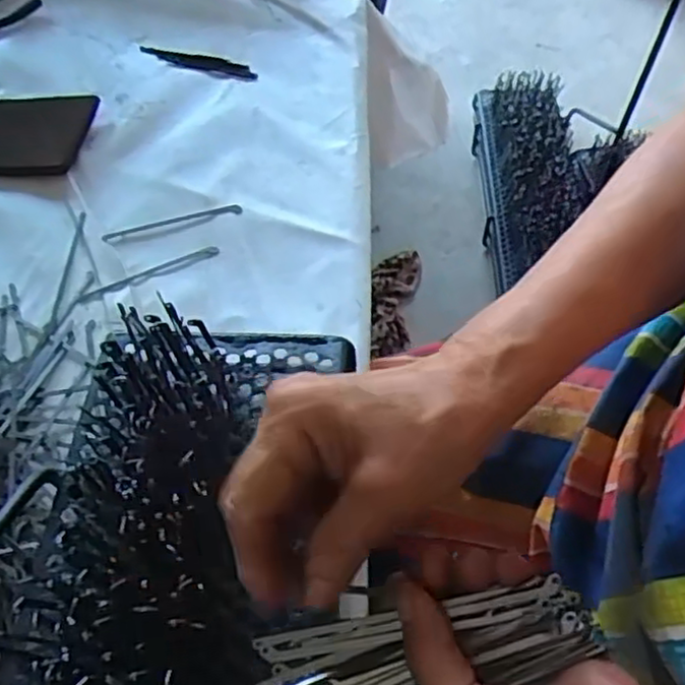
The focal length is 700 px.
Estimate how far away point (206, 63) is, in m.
0.662
